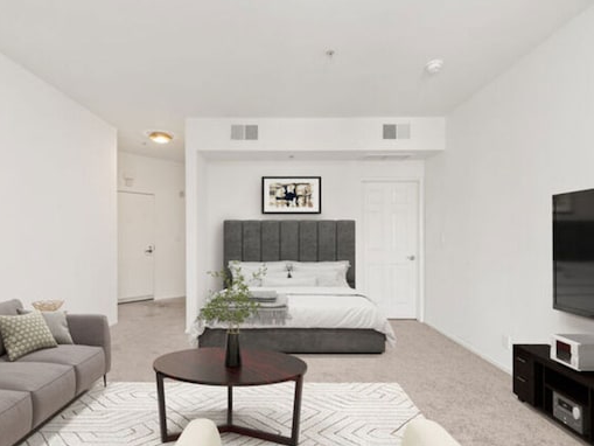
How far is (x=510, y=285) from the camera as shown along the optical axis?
4.26 meters

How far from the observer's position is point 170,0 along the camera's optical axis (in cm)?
302

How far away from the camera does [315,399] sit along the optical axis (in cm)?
347

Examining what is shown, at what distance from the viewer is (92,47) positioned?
3714 millimetres

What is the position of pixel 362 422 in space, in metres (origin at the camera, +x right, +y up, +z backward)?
(0.42, -1.29, -3.08)

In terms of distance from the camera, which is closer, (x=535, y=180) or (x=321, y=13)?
(x=321, y=13)

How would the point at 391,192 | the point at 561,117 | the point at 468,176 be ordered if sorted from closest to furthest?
1. the point at 561,117
2. the point at 468,176
3. the point at 391,192

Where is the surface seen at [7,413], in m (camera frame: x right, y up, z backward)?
(-1.43, -0.94, -2.26)

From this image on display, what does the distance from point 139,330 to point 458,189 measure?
165 inches

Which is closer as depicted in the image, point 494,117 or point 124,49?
point 124,49

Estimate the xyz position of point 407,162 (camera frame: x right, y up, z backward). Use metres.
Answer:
(1.57, 0.85, -6.81)

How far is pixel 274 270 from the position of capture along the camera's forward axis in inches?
242

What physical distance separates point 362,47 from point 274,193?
124 inches

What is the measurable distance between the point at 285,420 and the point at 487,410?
1.42 meters

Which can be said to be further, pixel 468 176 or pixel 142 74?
pixel 468 176

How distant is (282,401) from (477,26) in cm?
303

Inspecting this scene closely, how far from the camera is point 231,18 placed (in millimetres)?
3267

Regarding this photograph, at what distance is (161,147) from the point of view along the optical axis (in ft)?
24.6

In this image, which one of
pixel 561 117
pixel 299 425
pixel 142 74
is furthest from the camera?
pixel 142 74

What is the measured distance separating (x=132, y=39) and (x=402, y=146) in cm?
351

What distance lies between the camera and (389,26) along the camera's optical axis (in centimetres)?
342

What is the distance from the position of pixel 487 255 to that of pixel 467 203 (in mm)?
741

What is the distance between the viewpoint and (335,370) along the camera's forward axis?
14.0 ft
